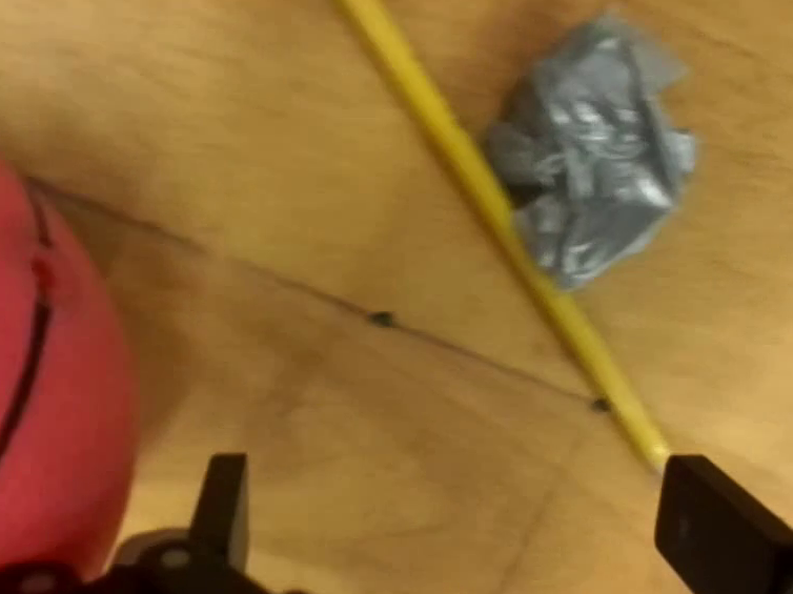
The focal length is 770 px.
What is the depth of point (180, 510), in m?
0.208
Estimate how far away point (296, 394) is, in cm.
20.1
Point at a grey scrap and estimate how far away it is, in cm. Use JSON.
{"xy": [590, 156], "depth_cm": 17.1}
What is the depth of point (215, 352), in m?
0.195
